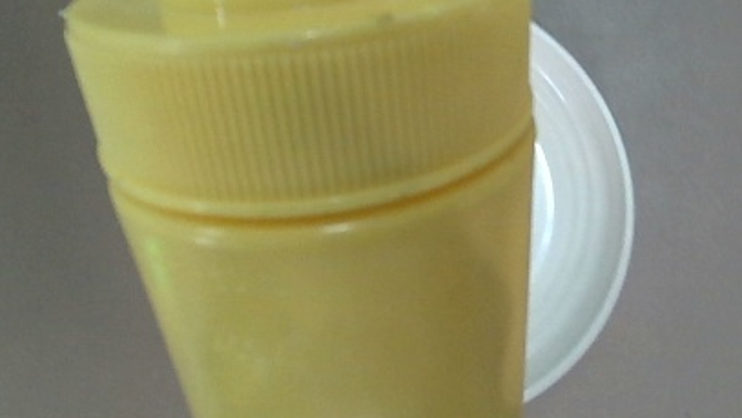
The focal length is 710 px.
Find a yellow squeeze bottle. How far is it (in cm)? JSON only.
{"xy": [305, 83], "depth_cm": 6.7}
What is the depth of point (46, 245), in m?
0.34
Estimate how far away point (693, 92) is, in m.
0.31
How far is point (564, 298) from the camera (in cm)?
32.1
